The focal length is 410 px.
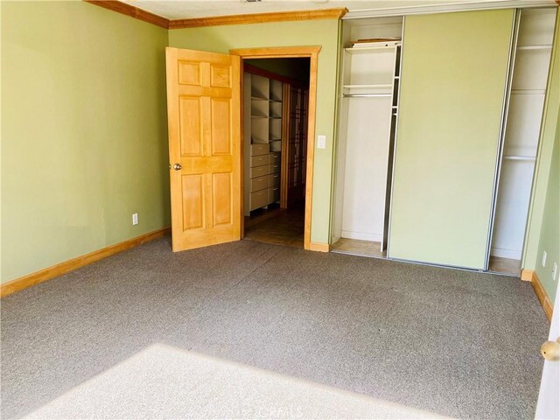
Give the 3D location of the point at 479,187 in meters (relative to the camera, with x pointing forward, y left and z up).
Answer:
(3.81, -1.85, 0.21)

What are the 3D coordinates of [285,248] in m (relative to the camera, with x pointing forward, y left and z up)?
(4.47, -0.06, -0.42)

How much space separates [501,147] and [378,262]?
5.07 ft

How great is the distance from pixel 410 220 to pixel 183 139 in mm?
2424

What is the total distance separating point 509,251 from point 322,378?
305cm

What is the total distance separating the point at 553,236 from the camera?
10.6ft

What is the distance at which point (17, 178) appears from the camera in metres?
3.11

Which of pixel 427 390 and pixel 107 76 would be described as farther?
pixel 107 76

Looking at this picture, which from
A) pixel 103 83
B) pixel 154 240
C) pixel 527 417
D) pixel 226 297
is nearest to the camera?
pixel 527 417

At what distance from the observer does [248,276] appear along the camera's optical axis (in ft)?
12.0

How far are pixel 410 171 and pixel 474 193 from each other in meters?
0.61

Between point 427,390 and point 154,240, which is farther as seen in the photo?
point 154,240

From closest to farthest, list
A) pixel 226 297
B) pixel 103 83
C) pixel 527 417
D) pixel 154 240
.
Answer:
pixel 527 417 → pixel 226 297 → pixel 103 83 → pixel 154 240

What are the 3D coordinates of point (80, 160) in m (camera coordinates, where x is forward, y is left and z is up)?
(3.66, 1.78, 0.44)

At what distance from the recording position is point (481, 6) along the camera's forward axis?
352 cm

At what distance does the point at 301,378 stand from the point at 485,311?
166 cm

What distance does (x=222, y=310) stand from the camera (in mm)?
2984

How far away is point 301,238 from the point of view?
4898mm

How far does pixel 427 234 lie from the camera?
4043 mm

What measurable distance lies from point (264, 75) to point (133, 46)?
210cm

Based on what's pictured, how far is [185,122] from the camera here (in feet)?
13.6

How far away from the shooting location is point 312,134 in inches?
167

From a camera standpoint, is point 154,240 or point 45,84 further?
point 154,240
